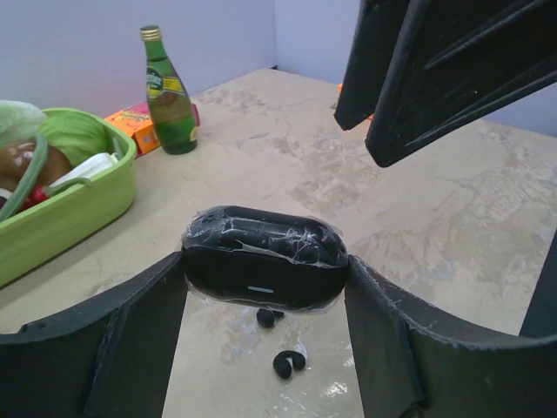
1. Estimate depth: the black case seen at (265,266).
~13 cm
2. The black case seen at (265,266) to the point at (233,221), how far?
~2 cm
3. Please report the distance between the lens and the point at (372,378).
~11 cm
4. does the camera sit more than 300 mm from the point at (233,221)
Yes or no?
No
